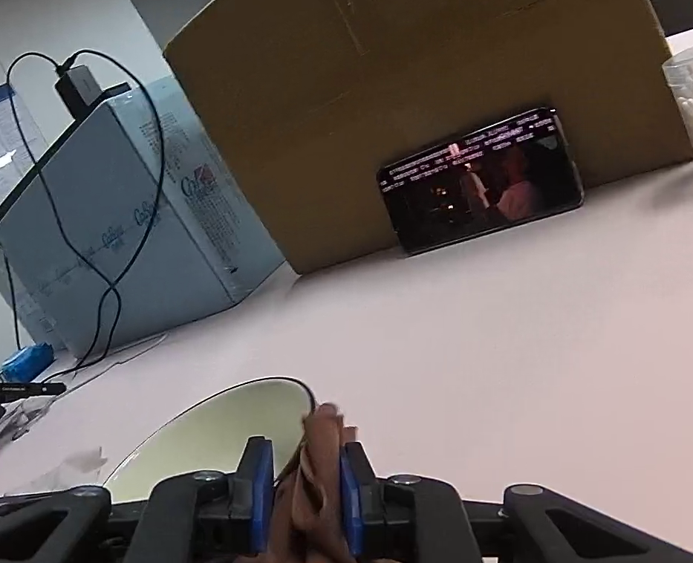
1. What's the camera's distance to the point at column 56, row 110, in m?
3.051
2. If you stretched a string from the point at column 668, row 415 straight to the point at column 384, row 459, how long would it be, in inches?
5.1
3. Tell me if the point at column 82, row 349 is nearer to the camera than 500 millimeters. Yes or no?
No.
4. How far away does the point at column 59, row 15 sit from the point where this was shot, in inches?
125.2
